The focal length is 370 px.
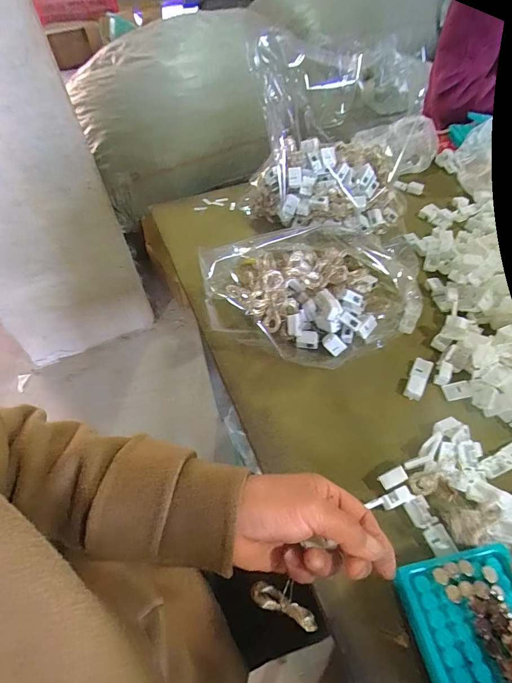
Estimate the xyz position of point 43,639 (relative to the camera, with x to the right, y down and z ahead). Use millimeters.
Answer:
(-98, 137, 168)

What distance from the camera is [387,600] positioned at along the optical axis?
0.995ft

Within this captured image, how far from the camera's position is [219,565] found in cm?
25.1

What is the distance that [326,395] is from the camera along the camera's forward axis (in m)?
0.42

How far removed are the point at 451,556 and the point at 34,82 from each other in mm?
995

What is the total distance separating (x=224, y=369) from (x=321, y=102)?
1.341 ft

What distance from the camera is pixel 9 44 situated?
63.9cm

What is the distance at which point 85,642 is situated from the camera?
0.586 feet

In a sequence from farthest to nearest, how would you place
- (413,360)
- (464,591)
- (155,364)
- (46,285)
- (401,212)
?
(155,364) > (46,285) > (401,212) > (413,360) > (464,591)

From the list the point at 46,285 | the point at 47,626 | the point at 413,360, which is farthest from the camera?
the point at 46,285

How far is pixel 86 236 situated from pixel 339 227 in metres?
0.75

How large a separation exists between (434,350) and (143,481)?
0.37 m

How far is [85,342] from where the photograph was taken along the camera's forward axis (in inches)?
50.69

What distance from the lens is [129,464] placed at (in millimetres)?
272

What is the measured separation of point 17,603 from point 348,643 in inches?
9.96

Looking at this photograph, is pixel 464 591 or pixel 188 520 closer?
pixel 188 520

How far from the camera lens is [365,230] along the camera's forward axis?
22.20 inches

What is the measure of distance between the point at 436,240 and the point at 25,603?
24.01 inches

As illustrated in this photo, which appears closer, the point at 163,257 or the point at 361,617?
the point at 361,617

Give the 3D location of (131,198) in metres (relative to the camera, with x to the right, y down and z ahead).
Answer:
(-0.424, -0.483, 1.243)

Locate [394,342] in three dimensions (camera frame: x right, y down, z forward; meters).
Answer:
(0.176, 0.001, 0.463)

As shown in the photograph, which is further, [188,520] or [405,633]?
[405,633]

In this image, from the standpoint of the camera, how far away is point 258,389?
433mm
